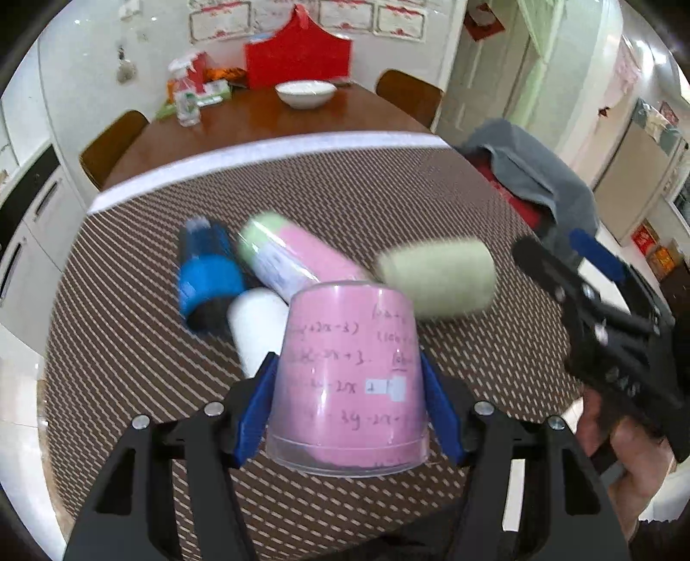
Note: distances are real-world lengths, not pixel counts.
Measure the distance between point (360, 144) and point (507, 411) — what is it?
51.5cm

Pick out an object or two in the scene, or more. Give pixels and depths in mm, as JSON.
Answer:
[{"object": "cloth", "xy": [129, 353], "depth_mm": 214}]

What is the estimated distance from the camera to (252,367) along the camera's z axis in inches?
6.88

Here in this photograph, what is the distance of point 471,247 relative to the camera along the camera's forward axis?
23.1 centimetres

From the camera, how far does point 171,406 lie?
0.195 m

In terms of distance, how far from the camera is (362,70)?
38.46 inches

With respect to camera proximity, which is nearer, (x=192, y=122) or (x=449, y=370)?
(x=449, y=370)

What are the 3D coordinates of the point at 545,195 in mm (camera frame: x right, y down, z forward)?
(514, -242, 514)

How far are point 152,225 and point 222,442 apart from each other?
0.394m

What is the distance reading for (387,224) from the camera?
349 mm

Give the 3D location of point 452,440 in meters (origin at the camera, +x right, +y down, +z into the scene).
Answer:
(0.032, 0.046, 0.066)

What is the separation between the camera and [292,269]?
0.219 meters

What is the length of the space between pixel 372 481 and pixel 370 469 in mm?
157

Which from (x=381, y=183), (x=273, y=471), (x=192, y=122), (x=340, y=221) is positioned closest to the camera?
(x=273, y=471)

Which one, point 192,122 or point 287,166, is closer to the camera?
point 287,166

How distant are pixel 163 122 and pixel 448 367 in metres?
1.013

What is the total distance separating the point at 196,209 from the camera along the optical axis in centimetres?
34.2

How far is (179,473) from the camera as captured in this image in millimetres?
160
